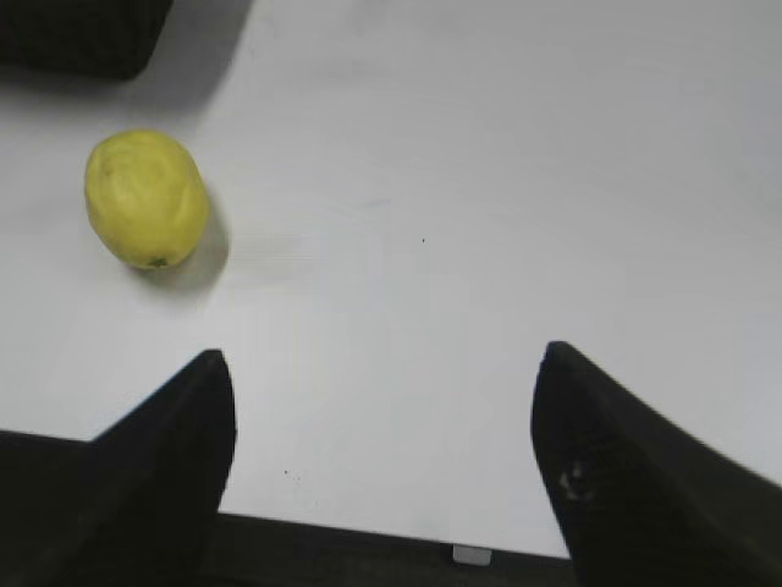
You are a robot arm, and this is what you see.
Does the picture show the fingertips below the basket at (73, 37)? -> yes
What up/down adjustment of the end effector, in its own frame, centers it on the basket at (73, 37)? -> 4.9 centimetres up
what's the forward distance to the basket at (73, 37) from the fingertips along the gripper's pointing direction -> roughly 33.1 centimetres
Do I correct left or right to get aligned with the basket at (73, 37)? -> left
